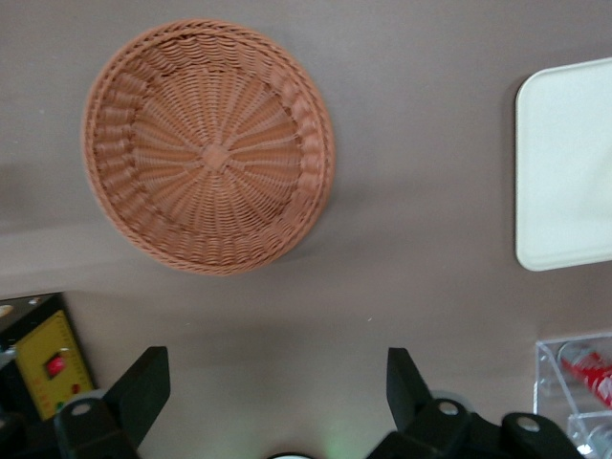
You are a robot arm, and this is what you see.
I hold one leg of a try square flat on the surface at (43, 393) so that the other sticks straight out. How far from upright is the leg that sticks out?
~90 deg.
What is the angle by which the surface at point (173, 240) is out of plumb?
~30 deg.
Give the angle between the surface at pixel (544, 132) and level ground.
~0 deg.
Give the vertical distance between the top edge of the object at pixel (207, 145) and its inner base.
~49 mm.
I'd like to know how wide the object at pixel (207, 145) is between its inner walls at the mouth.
~276 mm.
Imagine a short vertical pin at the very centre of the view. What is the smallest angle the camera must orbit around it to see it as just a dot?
~17 deg.
